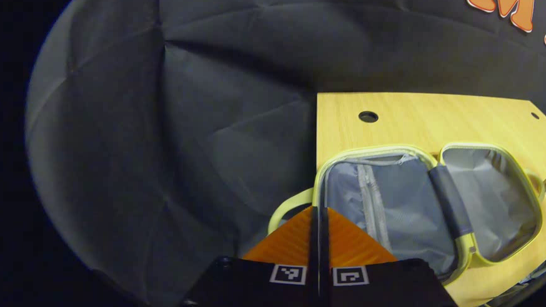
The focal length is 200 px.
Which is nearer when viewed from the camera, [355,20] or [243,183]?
[355,20]

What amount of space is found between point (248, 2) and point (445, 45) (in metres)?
0.29

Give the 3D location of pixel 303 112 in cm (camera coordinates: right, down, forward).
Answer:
(5.3, -8.3, 34.7)

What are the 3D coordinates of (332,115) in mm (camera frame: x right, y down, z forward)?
(90, -66, 287)

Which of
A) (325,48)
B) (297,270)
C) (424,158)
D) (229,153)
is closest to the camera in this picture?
(297,270)

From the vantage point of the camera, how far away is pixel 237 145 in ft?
1.19

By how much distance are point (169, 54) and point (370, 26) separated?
0.28 metres

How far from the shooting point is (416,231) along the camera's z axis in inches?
4.52

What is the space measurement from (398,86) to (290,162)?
26.1 cm

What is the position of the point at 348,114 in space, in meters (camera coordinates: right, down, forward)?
(0.113, -0.067, 0.282)

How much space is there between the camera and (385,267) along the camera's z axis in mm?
61

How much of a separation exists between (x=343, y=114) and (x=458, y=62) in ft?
0.77

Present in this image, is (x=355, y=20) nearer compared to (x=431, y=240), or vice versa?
(x=431, y=240)

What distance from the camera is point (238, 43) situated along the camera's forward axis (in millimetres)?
233

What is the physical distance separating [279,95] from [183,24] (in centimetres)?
20.8

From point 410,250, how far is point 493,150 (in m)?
0.19

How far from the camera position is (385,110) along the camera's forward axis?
0.27 meters

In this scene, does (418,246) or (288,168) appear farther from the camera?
(288,168)

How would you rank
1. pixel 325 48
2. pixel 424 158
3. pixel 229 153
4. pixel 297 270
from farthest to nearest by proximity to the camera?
pixel 229 153 > pixel 325 48 > pixel 424 158 > pixel 297 270

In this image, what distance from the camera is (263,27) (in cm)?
21.1

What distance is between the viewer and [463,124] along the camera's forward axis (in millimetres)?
210

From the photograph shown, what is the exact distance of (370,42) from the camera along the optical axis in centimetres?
20.6

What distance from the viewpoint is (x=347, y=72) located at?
265mm
